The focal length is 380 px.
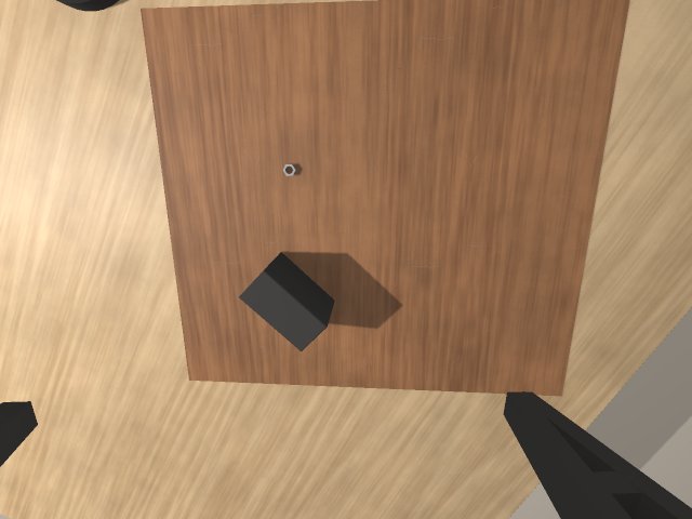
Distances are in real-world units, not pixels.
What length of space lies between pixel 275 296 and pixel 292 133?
13.7 cm

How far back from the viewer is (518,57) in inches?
11.63

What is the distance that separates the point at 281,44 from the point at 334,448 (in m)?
0.387

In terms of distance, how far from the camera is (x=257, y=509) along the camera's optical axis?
44.0 cm

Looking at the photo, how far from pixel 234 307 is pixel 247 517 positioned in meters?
0.262

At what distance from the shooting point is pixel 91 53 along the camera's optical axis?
0.319 meters

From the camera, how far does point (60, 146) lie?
34.3 centimetres

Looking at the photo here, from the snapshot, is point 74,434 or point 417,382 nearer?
point 417,382

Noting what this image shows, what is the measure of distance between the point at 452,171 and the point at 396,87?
0.082 meters

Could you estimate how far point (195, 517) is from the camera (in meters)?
0.450

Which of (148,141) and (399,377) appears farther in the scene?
(399,377)

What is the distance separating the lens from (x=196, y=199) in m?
0.346

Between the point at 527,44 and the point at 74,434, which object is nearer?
the point at 527,44

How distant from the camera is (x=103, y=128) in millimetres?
335

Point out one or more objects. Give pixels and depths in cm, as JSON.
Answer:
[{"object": "nut", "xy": [285, 171], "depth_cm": 32.8}, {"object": "box", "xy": [290, 302], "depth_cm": 30.3}]

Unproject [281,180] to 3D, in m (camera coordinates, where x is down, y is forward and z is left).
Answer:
(-0.069, 0.335, 0.056)

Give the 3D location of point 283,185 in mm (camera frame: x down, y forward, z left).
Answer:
(-65, 336, 54)

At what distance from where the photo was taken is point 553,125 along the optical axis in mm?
306
